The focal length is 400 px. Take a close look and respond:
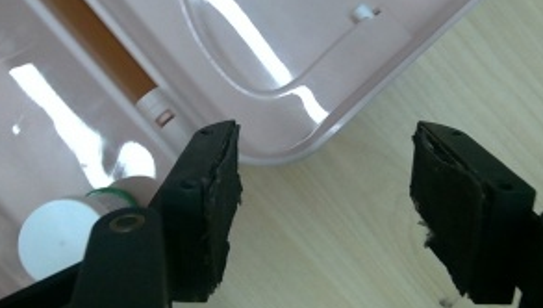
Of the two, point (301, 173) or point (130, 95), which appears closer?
point (130, 95)

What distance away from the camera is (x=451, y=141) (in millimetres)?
87

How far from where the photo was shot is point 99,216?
0.614 ft

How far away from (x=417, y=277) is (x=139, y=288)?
237 mm

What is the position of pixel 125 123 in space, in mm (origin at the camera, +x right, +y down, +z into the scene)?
(-86, -18, 240)

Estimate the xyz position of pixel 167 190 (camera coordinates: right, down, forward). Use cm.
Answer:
(-1.8, 0.6, 7.2)

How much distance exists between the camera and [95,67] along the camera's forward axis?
0.116m

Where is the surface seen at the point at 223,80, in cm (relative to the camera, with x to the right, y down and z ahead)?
(-1.6, -2.5, 13.7)

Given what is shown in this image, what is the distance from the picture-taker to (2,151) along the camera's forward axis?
0.784 ft

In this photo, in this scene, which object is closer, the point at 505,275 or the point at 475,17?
the point at 505,275

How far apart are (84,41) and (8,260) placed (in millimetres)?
185

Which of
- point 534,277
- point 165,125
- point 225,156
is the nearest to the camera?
point 534,277

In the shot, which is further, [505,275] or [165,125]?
[165,125]

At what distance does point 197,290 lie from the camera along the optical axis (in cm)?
7.7

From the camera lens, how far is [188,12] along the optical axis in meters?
0.139

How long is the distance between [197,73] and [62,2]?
1.74 inches

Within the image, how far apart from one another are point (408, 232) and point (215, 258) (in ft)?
0.667

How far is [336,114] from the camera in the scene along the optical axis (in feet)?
0.450

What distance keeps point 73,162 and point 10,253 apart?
0.206ft

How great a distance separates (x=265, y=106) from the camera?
5.43 inches

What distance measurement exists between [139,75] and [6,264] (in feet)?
0.616

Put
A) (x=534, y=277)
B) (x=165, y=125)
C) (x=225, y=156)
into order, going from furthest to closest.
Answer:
1. (x=165, y=125)
2. (x=225, y=156)
3. (x=534, y=277)

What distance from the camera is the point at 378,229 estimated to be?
0.253 m
